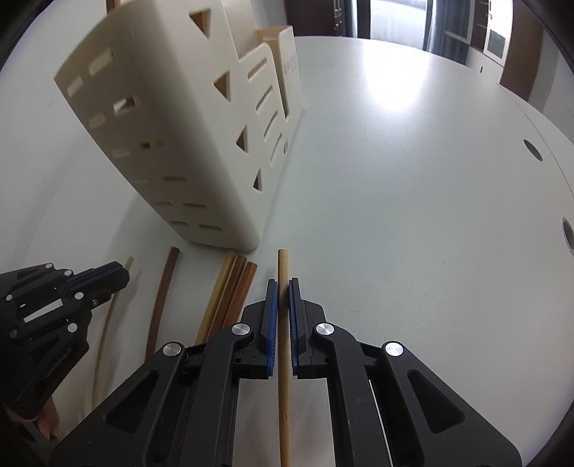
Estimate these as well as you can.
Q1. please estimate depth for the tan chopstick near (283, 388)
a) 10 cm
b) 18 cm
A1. a) 10 cm

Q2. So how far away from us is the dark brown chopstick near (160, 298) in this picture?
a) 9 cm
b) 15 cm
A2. b) 15 cm

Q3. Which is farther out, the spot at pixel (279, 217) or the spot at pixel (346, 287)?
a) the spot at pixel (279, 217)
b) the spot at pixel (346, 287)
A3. a) the spot at pixel (279, 217)

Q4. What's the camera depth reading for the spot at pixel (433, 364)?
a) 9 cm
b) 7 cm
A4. a) 9 cm

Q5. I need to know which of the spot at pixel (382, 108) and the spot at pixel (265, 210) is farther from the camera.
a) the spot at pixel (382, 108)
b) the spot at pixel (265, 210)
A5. a) the spot at pixel (382, 108)

